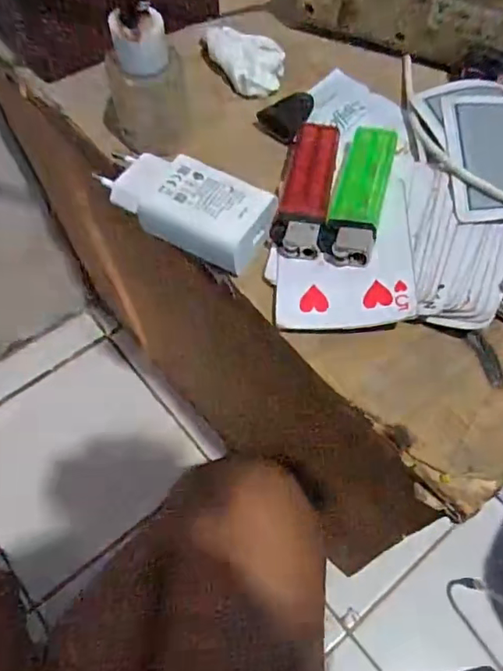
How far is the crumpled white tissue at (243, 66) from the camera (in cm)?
31.4
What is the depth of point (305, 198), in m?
0.259
